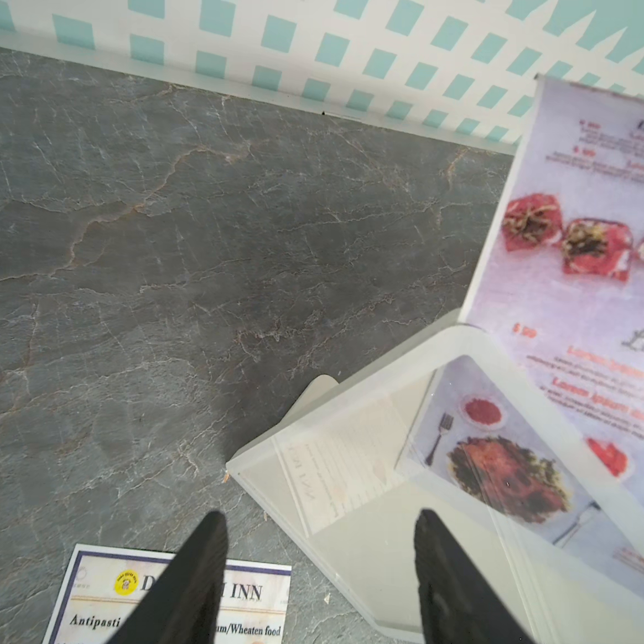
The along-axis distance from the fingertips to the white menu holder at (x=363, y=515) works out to 7.6 cm.
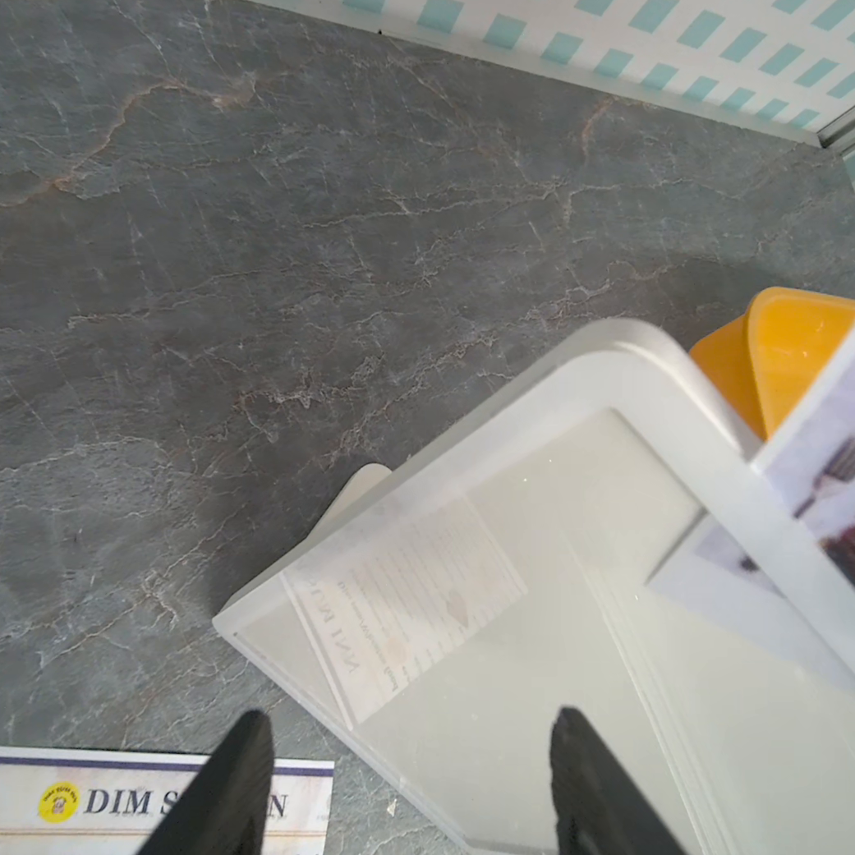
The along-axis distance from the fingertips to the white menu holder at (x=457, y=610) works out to 5.0 cm.
